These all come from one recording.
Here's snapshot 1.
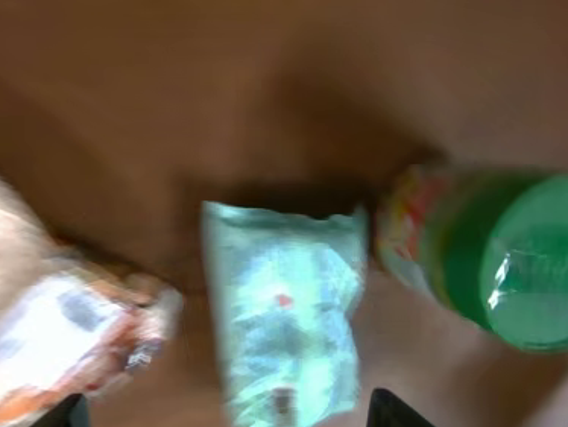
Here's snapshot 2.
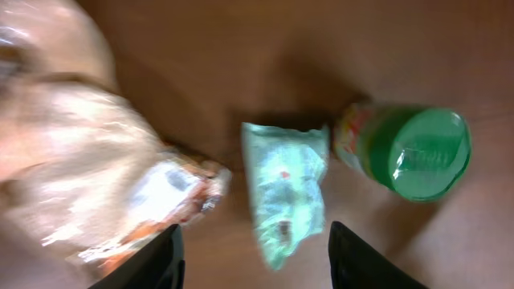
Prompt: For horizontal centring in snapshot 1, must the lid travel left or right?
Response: left

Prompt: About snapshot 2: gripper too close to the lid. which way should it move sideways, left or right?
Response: left

